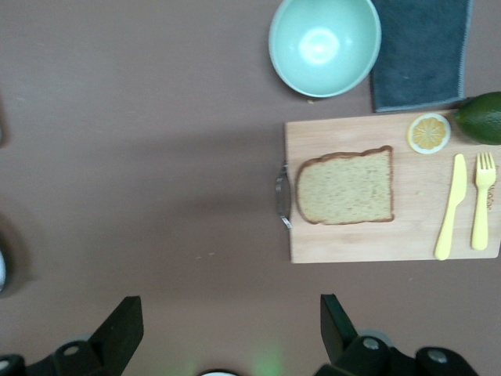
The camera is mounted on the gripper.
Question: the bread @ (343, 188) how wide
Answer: 14.0 cm

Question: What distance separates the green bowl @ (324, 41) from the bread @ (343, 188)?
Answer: 20.8 cm

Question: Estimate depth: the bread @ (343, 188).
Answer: 45.2 cm

